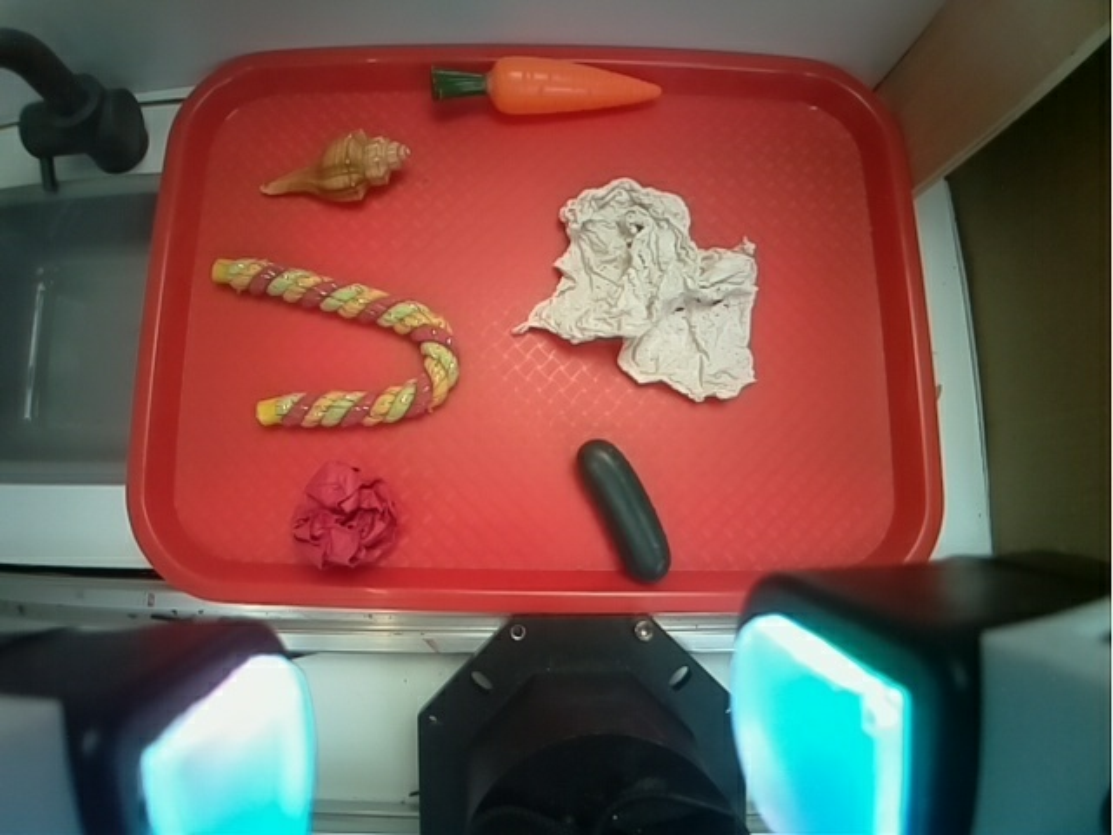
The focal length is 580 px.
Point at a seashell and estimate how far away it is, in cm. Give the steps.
Pixel: (339, 169)
Edges: (323, 152), (353, 201)
Span in the image = sqrt((353 - 323)**2 + (201 - 152)**2) = 57 px
Real span ~ 2.8 cm
Distance = focal length * real span / span in the image = 580 * 2.8 / 57 = 28.5 cm
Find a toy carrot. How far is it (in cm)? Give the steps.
Pixel: (548, 86)
Edges: (433, 86), (656, 86)
Span in the image = 656 - 433 = 223 px
Real span ~ 12.0 cm
Distance = focal length * real span / span in the image = 580 * 12.0 / 223 = 31.2 cm
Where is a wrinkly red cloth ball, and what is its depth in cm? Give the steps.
Pixel: (346, 517)
Edges: (294, 515), (397, 515)
Span in the image = 397 - 294 = 103 px
Real span ~ 4.7 cm
Distance = focal length * real span / span in the image = 580 * 4.7 / 103 = 26.5 cm
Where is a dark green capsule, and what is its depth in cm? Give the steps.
Pixel: (625, 507)
Edges: (591, 442), (660, 579)
Span in the image = sqrt((660 - 591)**2 + (579 - 442)**2) = 153 px
Real span ~ 7.3 cm
Distance = focal length * real span / span in the image = 580 * 7.3 / 153 = 27.7 cm
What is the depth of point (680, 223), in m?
0.29
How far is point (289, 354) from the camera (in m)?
0.29
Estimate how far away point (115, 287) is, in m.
0.30
